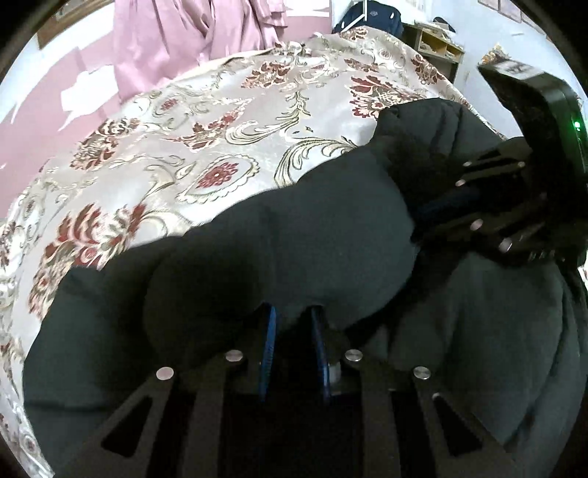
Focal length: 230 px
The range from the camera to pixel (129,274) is 8.8 cm.
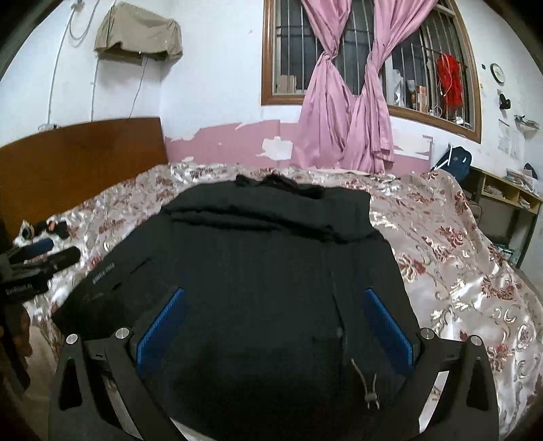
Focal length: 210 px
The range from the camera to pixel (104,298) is 22.5 cm.
